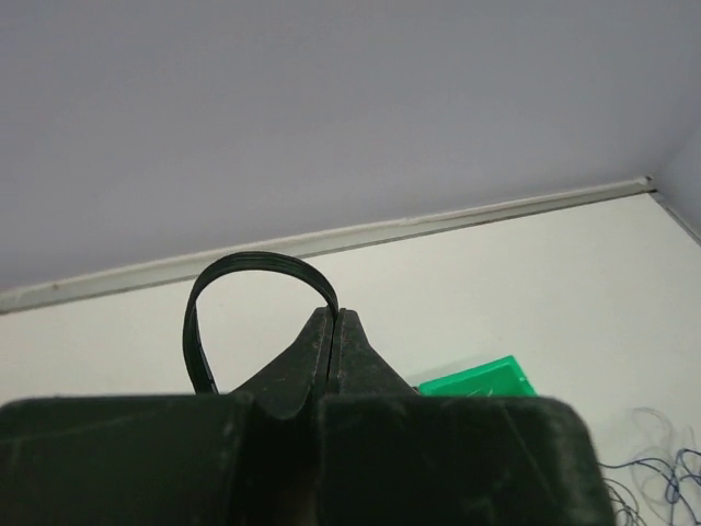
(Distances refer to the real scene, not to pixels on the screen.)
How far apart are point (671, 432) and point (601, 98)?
1.508 feet

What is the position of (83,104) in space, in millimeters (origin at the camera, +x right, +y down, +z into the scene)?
(-247, -150, 388)

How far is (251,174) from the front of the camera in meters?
0.52

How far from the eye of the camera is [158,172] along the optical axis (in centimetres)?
47.5

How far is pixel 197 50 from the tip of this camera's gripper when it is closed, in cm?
34.2

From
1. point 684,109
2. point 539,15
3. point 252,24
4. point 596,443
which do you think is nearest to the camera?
point 252,24

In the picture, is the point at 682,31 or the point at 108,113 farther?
the point at 682,31

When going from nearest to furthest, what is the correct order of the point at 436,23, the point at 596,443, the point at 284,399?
the point at 284,399 → the point at 436,23 → the point at 596,443

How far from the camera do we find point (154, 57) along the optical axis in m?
0.38

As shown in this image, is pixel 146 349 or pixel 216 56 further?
pixel 146 349

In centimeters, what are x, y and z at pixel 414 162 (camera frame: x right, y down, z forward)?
(8.5, -14.8, 59.8)

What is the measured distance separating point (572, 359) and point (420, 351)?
0.21 meters

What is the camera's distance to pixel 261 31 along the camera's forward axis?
0.39 meters

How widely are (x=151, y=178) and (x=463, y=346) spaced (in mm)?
432

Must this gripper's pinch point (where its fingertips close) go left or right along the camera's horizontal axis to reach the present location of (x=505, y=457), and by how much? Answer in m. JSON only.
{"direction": "right", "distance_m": 0.017}

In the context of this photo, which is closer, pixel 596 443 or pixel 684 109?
pixel 596 443

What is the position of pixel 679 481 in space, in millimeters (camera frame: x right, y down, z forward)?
(377, 246, 492)

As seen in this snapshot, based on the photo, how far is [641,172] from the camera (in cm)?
82.8

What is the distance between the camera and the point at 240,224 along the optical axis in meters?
0.58

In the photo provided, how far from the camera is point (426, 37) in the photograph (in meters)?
0.45

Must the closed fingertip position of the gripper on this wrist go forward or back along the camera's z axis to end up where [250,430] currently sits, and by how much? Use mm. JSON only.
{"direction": "back", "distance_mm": 109}

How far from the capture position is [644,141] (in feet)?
2.44

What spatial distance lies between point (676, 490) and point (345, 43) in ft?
2.00

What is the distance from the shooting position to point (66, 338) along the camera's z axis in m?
0.50

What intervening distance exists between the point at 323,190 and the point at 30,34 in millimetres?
338

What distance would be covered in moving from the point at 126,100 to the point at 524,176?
0.59 m

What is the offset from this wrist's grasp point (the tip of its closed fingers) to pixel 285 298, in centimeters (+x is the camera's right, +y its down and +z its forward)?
(-8.5, 2.3, 42.1)
